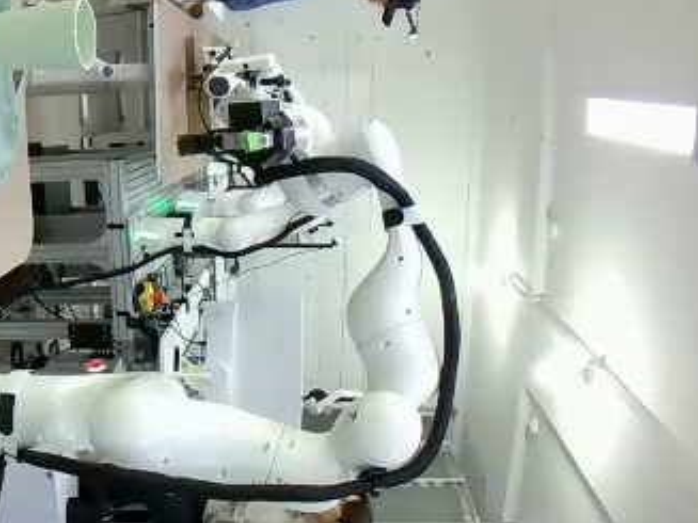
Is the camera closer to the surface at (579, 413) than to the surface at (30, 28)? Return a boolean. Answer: false
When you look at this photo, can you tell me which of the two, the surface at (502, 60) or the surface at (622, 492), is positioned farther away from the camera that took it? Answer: the surface at (502, 60)
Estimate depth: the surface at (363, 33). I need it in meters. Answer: 4.56 metres
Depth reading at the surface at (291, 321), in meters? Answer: 2.77 metres
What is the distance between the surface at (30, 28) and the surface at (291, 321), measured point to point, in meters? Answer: 2.03 metres
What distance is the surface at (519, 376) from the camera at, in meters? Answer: 4.07 metres
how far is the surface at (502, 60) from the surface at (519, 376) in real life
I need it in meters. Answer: 1.79 metres
